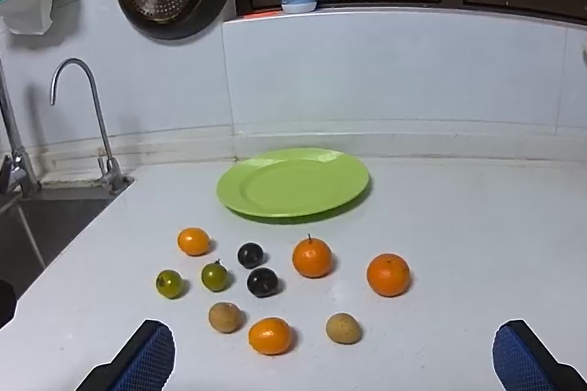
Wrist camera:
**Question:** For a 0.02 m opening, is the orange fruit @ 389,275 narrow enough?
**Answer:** No

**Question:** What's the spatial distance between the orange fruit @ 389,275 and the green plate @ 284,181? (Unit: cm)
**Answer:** Roughly 28.3 cm

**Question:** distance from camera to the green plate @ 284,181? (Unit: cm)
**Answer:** Roughly 58.2 cm

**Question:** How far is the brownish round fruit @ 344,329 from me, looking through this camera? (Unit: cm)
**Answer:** Roughly 30.4 cm

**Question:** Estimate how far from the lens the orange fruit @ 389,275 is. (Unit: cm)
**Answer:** Roughly 34.9 cm

